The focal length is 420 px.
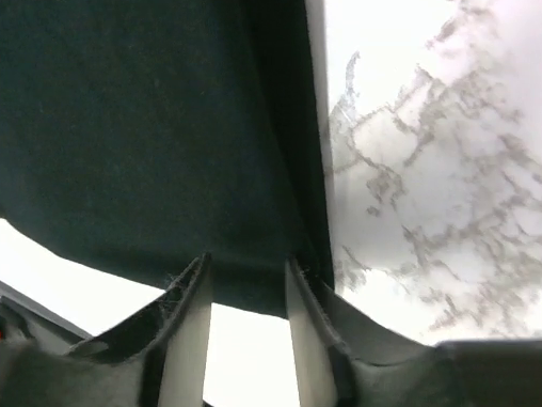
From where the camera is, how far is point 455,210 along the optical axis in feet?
0.365

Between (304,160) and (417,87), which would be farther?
(304,160)

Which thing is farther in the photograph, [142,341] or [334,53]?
[334,53]

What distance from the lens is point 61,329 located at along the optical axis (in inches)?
15.23

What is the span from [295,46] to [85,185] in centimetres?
12.7

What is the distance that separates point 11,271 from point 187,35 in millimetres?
352

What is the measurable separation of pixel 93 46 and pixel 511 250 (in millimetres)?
142

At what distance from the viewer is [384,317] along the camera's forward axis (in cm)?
14.4

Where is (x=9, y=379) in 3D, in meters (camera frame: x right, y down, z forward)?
(-0.020, 0.014, 0.031)

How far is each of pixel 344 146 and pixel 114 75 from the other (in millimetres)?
82

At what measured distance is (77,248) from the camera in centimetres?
23.4

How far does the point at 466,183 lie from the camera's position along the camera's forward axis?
106mm

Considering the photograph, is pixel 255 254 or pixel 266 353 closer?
pixel 255 254

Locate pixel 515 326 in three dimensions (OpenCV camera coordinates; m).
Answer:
(0.068, 0.034, 0.118)

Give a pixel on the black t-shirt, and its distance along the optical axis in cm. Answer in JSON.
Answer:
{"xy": [117, 103], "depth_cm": 14.8}

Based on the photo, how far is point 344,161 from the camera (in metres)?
0.123

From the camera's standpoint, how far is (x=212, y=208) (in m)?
0.151

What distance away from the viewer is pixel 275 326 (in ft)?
0.596
